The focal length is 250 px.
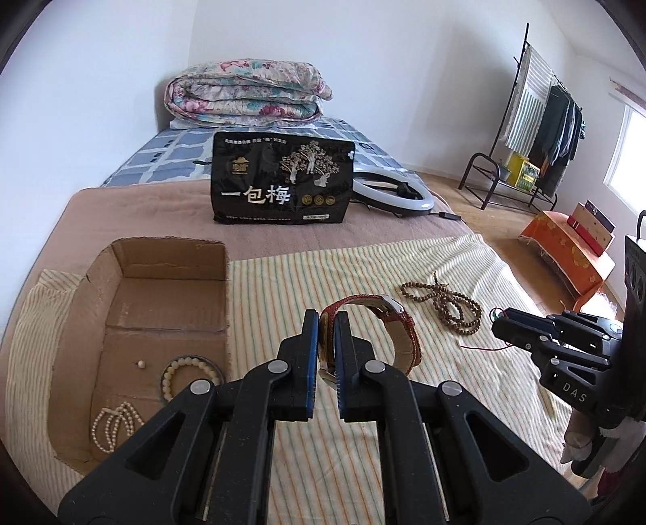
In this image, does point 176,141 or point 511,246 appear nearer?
point 176,141

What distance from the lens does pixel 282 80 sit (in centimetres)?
84.6

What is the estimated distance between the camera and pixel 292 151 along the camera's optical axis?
370mm

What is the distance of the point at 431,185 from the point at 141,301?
6.267 feet

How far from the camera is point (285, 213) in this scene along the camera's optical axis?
0.41 m

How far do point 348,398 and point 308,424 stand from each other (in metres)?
0.17

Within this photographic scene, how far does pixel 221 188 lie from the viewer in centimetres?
35.7

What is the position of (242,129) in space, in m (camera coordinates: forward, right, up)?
(0.912, -0.344, 0.528)

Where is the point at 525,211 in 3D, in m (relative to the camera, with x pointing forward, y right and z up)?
(2.028, 2.203, 0.477)

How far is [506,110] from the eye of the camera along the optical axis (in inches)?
49.37

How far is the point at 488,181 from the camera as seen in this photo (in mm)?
2001

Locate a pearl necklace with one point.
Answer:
[115,424]

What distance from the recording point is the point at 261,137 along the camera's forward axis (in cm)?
34.8

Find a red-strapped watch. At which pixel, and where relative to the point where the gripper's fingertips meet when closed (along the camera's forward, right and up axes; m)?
(400, 331), offset (0.004, 0.044, -0.009)

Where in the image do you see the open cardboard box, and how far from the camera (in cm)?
(170, 259), 26.2 cm

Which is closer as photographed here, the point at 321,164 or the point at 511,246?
the point at 321,164

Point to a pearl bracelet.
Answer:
[190,376]

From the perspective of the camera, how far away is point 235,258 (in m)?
0.34

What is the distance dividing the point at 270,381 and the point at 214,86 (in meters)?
1.13

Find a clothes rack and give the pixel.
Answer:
(537,133)

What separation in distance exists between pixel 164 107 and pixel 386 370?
129.9cm

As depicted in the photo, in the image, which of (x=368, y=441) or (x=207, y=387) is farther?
(x=368, y=441)
